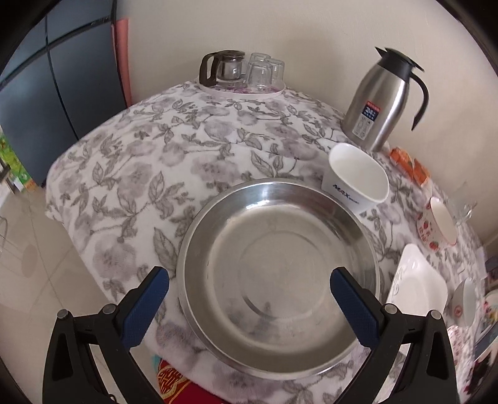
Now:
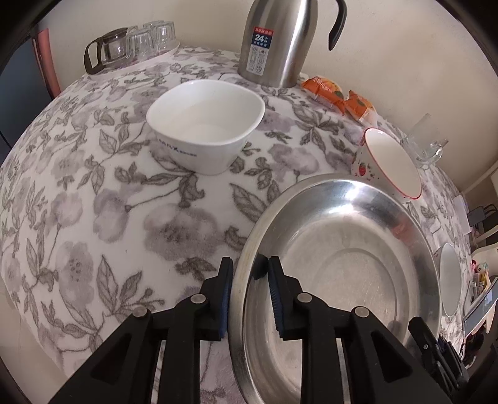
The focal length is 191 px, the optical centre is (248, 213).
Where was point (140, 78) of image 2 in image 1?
[264, 110]
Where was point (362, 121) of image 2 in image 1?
[422, 187]
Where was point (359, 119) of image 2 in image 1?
[420, 185]
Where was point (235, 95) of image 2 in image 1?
[367, 163]
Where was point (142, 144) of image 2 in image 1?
[297, 178]
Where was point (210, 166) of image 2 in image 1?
[356, 210]
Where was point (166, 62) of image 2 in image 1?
[280, 101]
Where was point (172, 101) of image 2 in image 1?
[332, 155]
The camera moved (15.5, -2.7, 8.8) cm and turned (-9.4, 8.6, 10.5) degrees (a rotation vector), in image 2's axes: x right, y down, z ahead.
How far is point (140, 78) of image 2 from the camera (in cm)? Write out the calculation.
In image 1: (264, 110)
Lens distortion: too large to triangulate
Depth by eye ≈ 27.5 cm
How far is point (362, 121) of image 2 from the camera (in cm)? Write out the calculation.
In image 1: (422, 187)
Lens distortion: too large to triangulate
Depth by eye ≈ 28.9 cm
